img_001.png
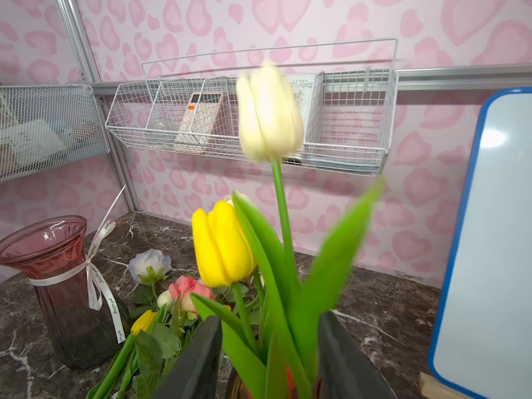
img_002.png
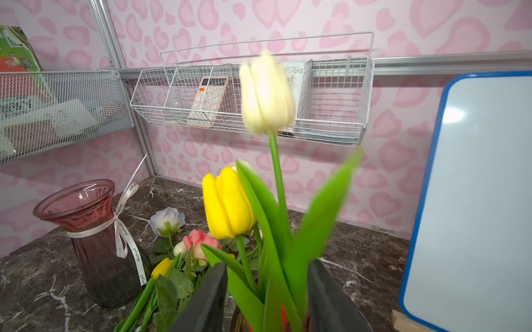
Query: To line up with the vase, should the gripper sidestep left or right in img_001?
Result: Left
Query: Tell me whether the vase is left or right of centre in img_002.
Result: Left
